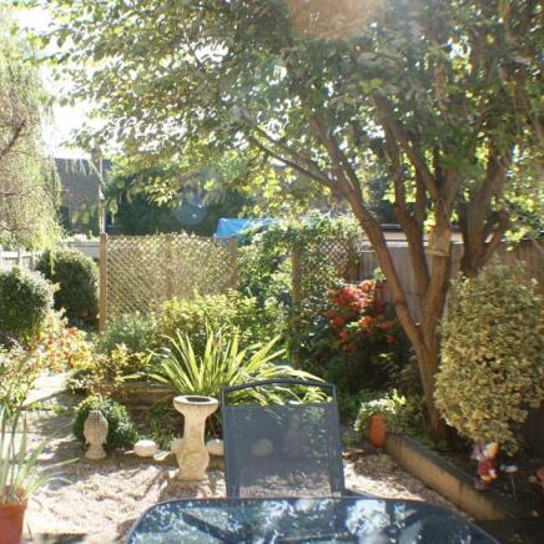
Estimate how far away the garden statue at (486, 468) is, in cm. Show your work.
Edges: (485, 442), (485, 489)
Real size ≈ 29.6 cm
Size in the image = 489 - 442 = 47 px
Focal length ≈ 820 px
Distance = focal length × real size / size in the image = 820 × 29.6 / 47 = 516.4 cm
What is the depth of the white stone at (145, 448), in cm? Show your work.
Edges: (132, 448), (159, 448)
Real size ≈ 19.6 cm
Size in the image = 159 - 132 = 27 px
Distance = focal length × real size / size in the image = 820 × 19.6 / 27 = 595.3 cm
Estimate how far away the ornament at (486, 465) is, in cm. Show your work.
Edges: (485, 442), (485, 489)
Real size ≈ 29.5 cm
Size in the image = 489 - 442 = 47 px
Distance = focal length × real size / size in the image = 820 × 29.5 / 47 = 514.7 cm
